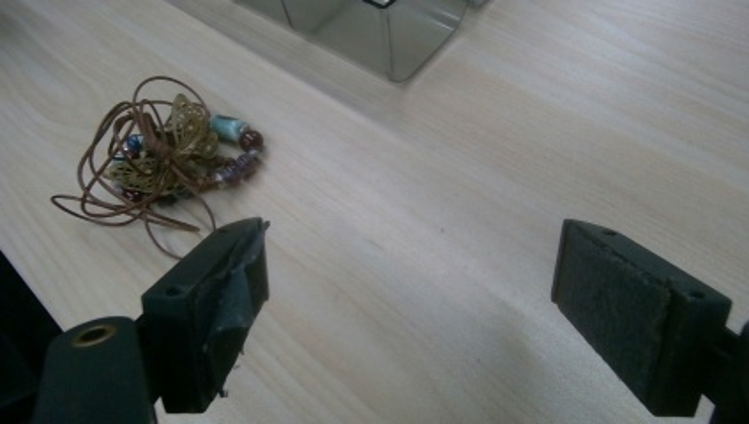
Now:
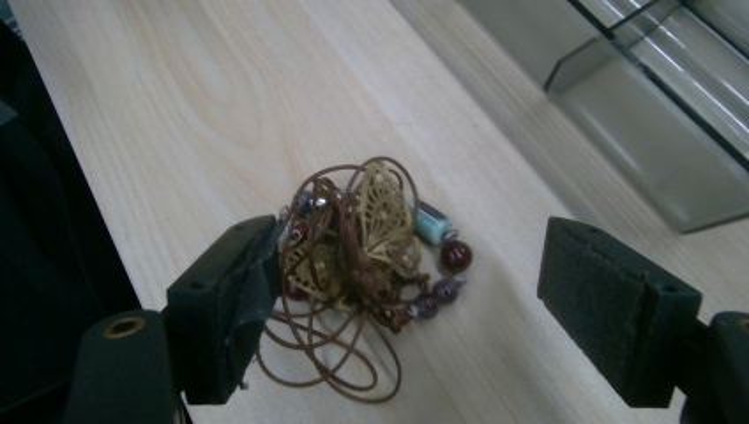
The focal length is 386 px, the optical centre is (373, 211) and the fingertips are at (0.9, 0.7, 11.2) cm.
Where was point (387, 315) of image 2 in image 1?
[199, 184]
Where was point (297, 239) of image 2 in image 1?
[127, 159]
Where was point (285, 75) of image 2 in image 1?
[118, 76]
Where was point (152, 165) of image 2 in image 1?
[12, 160]
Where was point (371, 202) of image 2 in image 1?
[181, 123]
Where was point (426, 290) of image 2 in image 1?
[228, 164]
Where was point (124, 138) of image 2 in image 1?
out of view
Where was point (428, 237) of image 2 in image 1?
[229, 137]
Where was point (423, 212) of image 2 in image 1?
[219, 120]
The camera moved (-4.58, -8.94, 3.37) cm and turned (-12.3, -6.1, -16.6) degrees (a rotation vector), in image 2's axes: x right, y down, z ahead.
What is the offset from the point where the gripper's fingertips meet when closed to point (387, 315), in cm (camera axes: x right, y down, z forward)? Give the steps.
In image 1: (199, 184)
Lens distortion: small
Corrected for the turn = (199, 184) rotated by (12.3, 6.1, 16.6) degrees = (265, 58)
Disparity in y = 58 - 315 = -257 px
Pixels from centre = 58 - 211 = -153 px
Depth = (focal length × move down - pixels from centre × move ahead) / disparity = (386 × (-8.94) - (-153) × 3.37) / (-257) = (-3450.84 - (-515.61)) / (-257) = -2935.23 / (-257) = 11.4 cm
Right of the camera = (x - centre x) × depth / focal length = (387 - 373) × 11.4 / 386 = 0.4 cm
Down from the camera = (y - centre y) × depth / focal length = (315 - 211) × 11.4 / 386 = 3.1 cm
From the fingertips = (right, down, depth) - fingertips = (0.4, 3.1, 11.4) - (0.9, 0.7, 11.2) = (-0.5, 2.4, 0.2) cm
Would closing now pinch that exact spot? no
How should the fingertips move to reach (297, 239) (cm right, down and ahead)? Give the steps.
In image 1: (127, 159)
Lens distortion: small
Corrected for the turn = (127, 159) rotated by (12.3, 6.1, 16.6) degrees = (203, 13)
Disparity in y = 13 - 239 = -226 px
Pixels from centre = 13 - 211 = -198 px
Depth = (focal length × move down - pixels from centre × move ahead) / disparity = (386 × (-8.94) - (-198) × 3.37) / (-226) = (-3450.84 - (-667.26)) / (-226) = -2783.58 / (-226) = 12.3 cm
Right of the camera = (x - centre x) × depth / focal length = (297 - 373) × 12.3 / 386 = -2.4 cm
Down from the camera = (y - centre y) × depth / focal length = (239 - 211) × 12.3 / 386 = 0.9 cm
From the fingertips = (right, down, depth) - fingertips = (-2.4, 0.9, 12.3) - (0.9, 0.7, 11.2) = (-3.3, 0.2, 1.1) cm
Would closing now pinch that exact spot? maybe
